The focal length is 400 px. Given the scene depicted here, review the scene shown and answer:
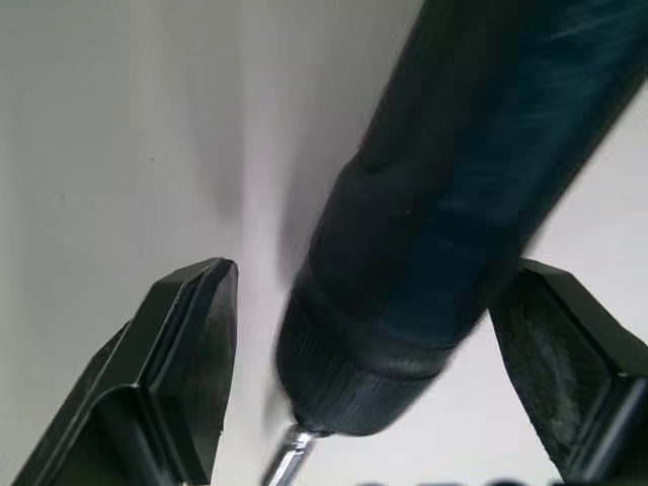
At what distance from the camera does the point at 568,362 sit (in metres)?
0.067

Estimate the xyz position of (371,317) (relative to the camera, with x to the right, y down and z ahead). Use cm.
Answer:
(0.9, 1.4, 7.4)

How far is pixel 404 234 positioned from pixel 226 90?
0.056 m

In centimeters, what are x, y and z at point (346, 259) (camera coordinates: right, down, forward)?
(0.4, 0.4, 7.6)

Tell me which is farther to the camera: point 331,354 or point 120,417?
point 331,354

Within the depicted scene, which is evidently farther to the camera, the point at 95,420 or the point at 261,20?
the point at 261,20

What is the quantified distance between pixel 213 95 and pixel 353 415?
0.081 meters

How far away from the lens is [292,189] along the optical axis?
10.4 cm

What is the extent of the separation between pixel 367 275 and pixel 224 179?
51mm

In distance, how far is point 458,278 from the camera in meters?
0.070

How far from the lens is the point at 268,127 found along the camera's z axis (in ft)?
0.315

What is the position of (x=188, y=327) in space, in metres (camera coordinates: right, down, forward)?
(-0.023, 0.015, 0.067)

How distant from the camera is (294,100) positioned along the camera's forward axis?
9.3 cm

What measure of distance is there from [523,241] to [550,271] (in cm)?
1.3

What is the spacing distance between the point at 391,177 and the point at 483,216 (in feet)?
0.055

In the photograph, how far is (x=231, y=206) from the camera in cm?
10.7

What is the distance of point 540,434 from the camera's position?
0.075 meters

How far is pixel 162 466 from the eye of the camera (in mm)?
63

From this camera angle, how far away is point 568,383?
6.7 centimetres
